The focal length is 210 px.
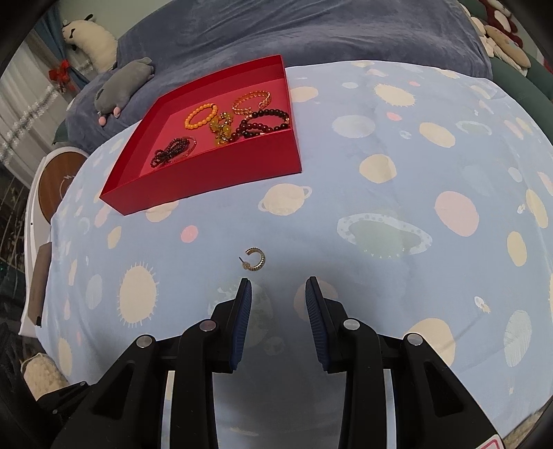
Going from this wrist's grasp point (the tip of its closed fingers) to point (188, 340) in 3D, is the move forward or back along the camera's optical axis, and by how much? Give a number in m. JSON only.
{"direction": "back", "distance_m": 0.062}

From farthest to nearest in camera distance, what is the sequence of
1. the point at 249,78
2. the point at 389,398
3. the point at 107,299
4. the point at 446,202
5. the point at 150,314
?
the point at 249,78 → the point at 107,299 → the point at 150,314 → the point at 446,202 → the point at 389,398

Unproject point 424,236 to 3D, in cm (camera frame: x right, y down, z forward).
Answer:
(11.1, 0.3, 13.4)

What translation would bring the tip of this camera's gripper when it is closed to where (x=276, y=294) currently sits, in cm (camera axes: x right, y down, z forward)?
(-0.2, 0.6, 1.6)

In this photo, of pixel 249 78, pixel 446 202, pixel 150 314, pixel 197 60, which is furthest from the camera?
pixel 197 60

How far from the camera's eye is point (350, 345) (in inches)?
2.69

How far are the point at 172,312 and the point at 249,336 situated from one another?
73 millimetres

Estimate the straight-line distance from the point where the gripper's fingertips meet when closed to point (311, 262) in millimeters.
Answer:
35

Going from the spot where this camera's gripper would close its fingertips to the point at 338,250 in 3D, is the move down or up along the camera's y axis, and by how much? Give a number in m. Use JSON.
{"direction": "up", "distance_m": 0.023}

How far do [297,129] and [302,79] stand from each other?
0.497 feet

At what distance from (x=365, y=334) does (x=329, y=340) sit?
1.4cm

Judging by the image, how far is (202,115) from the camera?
0.30m

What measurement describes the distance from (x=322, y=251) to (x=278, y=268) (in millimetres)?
35

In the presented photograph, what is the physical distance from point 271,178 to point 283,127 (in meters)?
0.07

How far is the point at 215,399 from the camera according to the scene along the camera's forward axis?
11.7 cm

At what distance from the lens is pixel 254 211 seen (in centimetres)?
18.2

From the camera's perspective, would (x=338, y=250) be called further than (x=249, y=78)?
No

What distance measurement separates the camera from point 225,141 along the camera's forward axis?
23.1cm

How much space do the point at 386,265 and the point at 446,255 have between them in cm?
5.2

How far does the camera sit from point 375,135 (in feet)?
0.62

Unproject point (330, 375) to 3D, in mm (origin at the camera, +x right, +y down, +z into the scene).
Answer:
(34, 91, 112)

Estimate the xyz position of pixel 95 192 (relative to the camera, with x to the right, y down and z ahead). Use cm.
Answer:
(-36.7, -8.1, 31.1)

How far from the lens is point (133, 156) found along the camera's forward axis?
0.25 meters

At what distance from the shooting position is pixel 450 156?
15.8cm

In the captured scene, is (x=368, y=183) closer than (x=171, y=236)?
Yes

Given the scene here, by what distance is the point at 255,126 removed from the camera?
8.68 inches

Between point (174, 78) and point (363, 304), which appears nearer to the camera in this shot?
point (363, 304)
